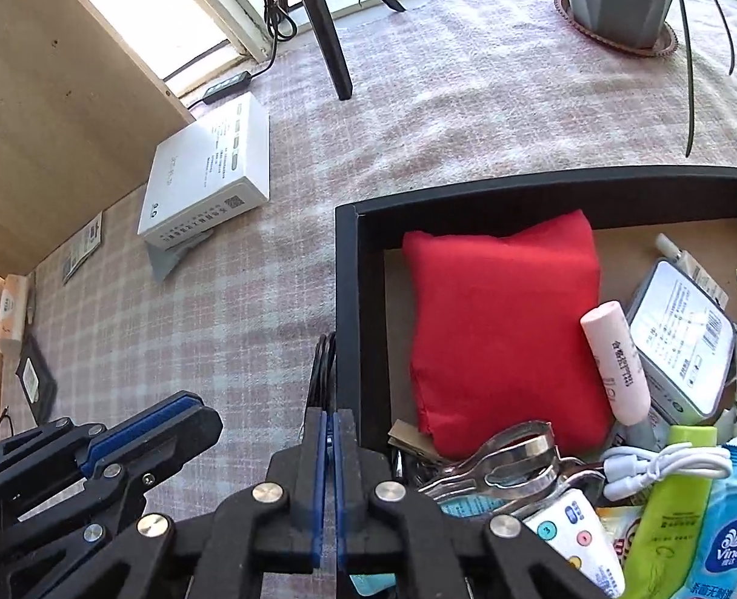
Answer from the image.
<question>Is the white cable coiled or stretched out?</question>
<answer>The white cable is coiled into a bundle.</answer>
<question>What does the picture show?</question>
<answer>Black robotic grippers are beside a black-rimmed box of assorted items, including a red cloth bundle, a pink tube and a white cable, on a checked cloth.</answer>
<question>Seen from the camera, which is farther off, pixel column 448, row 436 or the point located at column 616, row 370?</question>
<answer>pixel column 448, row 436</answer>
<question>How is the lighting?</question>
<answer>The scene is brightly lit, with daylight coming in at the top left.</answer>
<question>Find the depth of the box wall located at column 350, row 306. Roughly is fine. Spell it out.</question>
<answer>seventeen centimetres</answer>
